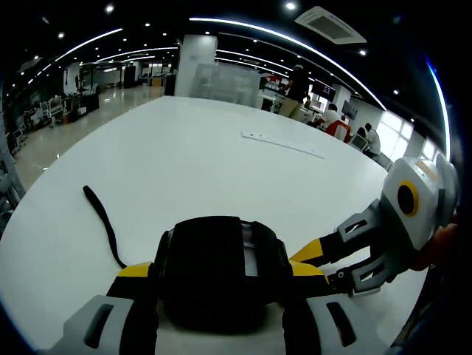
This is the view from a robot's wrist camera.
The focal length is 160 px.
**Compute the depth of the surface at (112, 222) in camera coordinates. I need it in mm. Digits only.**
151

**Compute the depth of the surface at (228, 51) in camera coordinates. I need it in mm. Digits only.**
4017

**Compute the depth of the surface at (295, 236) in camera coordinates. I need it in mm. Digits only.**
182

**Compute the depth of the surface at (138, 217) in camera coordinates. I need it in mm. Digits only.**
165

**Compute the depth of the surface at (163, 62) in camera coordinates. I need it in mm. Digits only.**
3954

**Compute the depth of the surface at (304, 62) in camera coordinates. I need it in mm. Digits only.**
3764

